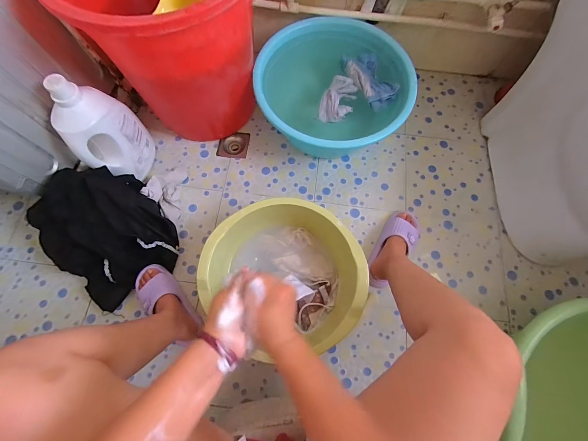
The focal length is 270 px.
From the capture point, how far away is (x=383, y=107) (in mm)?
791

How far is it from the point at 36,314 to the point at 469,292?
1.244 metres

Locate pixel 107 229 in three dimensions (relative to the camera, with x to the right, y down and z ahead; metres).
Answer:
(-0.472, 0.022, 0.683)

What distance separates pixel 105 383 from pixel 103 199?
1.459ft

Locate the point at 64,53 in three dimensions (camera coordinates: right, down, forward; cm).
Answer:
(-58.4, -42.6, 68.8)

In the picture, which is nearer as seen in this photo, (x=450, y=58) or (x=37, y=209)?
(x=37, y=209)

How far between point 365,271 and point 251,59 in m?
0.651

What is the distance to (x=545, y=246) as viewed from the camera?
0.760 meters

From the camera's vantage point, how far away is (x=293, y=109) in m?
0.928

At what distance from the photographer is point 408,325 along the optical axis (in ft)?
1.766

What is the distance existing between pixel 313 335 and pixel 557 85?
0.860 meters

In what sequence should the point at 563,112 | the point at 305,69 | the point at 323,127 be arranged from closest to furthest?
the point at 563,112
the point at 305,69
the point at 323,127

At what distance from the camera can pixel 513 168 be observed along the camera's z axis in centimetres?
80.3

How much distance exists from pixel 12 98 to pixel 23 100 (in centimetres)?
1.9

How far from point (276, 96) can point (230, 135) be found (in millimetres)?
206

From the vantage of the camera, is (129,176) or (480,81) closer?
(129,176)

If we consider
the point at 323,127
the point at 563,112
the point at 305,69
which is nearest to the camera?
the point at 563,112

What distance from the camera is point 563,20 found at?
64.0 centimetres

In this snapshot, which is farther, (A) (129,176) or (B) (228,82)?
(A) (129,176)

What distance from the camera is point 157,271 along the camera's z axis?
762 millimetres

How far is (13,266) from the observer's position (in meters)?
0.792

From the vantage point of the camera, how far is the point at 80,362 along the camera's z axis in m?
0.376

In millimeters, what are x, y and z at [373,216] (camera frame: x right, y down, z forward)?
(254, -14, 861)
